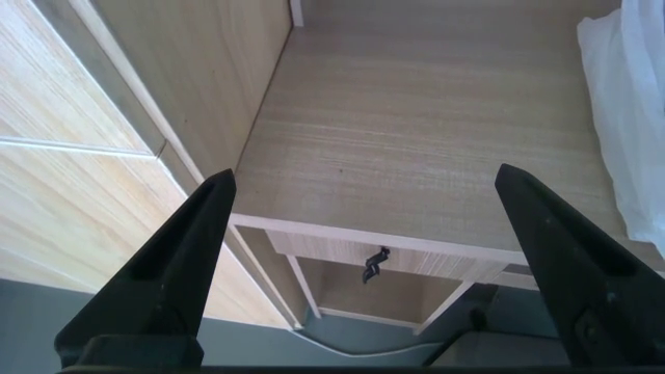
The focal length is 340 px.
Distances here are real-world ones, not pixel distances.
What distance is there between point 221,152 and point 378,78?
0.720 feet

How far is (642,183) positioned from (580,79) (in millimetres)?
202

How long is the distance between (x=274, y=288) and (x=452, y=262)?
1.019 ft

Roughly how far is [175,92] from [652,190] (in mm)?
365

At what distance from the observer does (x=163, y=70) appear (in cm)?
22.6

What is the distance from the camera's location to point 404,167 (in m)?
0.356

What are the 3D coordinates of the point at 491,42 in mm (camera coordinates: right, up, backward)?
(217, 203, -451)

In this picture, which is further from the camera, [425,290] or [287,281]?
[425,290]

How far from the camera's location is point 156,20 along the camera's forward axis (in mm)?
213

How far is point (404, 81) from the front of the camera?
421mm

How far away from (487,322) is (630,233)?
0.666 meters

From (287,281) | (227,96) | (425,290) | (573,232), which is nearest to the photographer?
(573,232)

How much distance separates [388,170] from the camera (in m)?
0.355

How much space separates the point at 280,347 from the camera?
2.873ft

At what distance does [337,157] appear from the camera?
0.367m

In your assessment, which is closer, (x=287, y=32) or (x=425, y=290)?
(x=287, y=32)

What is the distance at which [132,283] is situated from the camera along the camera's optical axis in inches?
3.09

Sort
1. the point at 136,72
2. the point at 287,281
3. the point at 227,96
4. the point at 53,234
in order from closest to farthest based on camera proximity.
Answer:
the point at 136,72, the point at 227,96, the point at 53,234, the point at 287,281

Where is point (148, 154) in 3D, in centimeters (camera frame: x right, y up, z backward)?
(-13.1, 2.8, -24.2)

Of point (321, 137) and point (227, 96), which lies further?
point (321, 137)

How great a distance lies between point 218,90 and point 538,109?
1.157 ft

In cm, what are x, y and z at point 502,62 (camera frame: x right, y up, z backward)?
(22.1, 16.7, -43.1)

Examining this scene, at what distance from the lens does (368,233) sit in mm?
323
